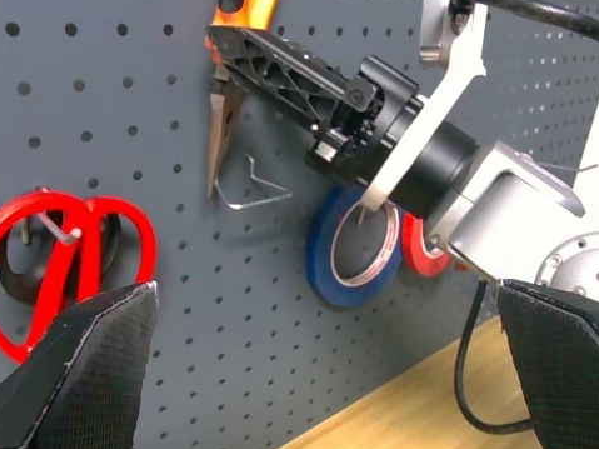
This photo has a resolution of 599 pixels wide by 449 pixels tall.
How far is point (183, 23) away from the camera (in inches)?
9.94

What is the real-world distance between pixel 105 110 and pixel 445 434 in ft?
1.374

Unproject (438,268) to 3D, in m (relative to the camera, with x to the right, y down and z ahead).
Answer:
(0.132, 0.042, 0.473)

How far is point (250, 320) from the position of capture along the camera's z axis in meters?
0.360

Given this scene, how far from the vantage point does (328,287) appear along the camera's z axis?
0.386m

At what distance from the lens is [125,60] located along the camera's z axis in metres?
0.241

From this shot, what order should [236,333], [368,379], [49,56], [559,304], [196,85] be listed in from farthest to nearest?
[368,379] > [236,333] > [196,85] > [49,56] > [559,304]

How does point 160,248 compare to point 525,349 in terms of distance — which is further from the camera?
point 160,248

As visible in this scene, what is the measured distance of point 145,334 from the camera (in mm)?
98

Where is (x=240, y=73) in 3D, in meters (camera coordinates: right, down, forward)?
(-0.029, -0.074, 0.246)

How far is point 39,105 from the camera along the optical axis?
0.223 m

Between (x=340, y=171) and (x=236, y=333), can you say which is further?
(x=236, y=333)

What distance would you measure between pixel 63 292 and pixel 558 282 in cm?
22.0

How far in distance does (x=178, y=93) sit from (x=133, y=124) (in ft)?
0.096

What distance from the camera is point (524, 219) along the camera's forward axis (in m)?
0.213

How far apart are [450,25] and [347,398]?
381 mm

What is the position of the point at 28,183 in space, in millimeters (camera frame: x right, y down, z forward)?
(-129, -20, 230)

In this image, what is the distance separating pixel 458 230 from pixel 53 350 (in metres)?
0.192

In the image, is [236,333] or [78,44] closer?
[78,44]

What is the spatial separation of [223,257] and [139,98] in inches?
4.52

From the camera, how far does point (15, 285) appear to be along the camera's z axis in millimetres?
222

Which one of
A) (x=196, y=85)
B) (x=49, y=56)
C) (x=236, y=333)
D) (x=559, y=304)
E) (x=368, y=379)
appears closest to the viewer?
(x=559, y=304)

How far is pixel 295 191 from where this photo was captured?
1.121 ft
